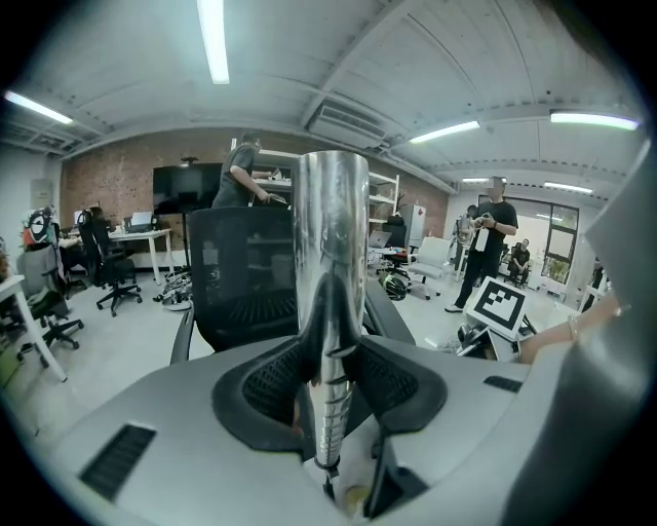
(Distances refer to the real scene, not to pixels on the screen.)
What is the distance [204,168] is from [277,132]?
1583 millimetres

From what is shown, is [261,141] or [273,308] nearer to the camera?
[273,308]

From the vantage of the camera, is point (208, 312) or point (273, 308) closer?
point (208, 312)

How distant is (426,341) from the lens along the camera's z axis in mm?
1310

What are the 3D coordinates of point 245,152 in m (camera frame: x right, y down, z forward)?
(-0.669, -0.892, 1.039)

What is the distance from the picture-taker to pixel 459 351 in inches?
40.78

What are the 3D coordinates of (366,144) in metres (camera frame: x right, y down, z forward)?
(0.867, -2.572, 2.901)

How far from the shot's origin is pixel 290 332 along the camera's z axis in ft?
2.221

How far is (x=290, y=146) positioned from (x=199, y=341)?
134.10 inches

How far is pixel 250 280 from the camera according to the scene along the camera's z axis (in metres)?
0.558

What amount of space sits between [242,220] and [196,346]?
4.113 feet

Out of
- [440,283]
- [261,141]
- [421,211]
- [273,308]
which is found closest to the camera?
[273,308]

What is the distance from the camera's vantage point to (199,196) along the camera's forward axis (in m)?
1.905

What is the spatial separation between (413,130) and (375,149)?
3.272 ft

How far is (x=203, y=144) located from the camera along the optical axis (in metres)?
1.966

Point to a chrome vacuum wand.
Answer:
(332,257)

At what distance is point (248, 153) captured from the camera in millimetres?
1055

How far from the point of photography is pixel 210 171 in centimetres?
185.5
